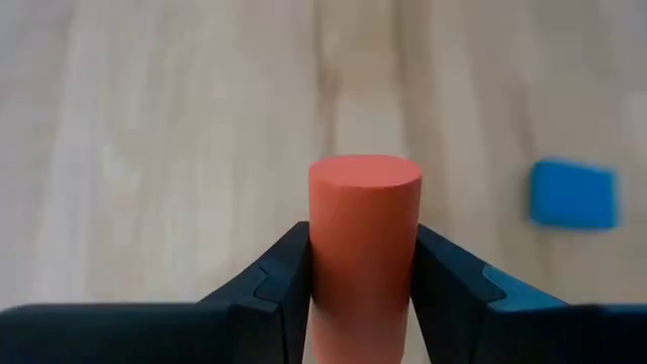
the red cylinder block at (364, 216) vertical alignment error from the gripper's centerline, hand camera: 2.3 cm up.
